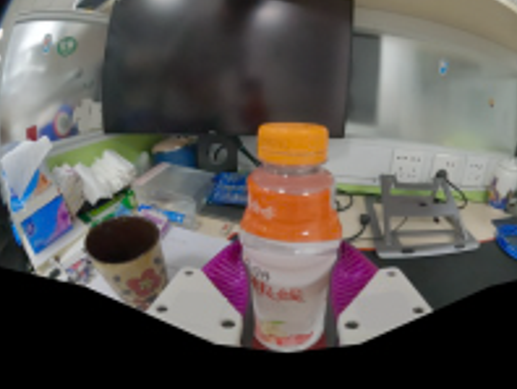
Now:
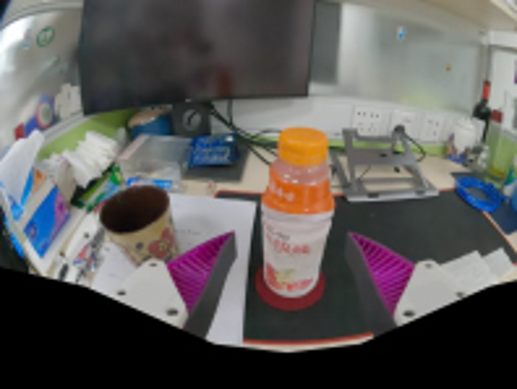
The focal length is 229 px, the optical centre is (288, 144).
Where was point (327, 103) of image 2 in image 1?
[365, 145]
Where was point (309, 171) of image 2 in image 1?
moved
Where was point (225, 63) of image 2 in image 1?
[255, 96]
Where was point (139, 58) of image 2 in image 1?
[164, 82]
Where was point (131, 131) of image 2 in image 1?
[154, 158]
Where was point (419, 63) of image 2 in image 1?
[461, 101]
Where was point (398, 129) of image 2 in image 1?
[440, 174]
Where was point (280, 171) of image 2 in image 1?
moved
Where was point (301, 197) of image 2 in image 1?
moved
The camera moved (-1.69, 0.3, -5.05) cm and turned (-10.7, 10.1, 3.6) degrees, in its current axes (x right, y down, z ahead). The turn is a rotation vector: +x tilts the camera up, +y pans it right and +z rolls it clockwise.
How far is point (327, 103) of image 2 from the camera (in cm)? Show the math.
In image 1: (365, 145)
Lens distortion: small
With the camera's turn undone = (365, 145) rotated by (10.7, -10.1, -3.6) degrees = (322, 99)
Parallax in x = 322 - 327 = -5 px, too small to triangulate
Estimated depth ≈ 59.1 cm
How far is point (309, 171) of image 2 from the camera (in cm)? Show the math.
In image 1: it moved, so can't triangulate
Estimated depth ≈ 16.0 cm
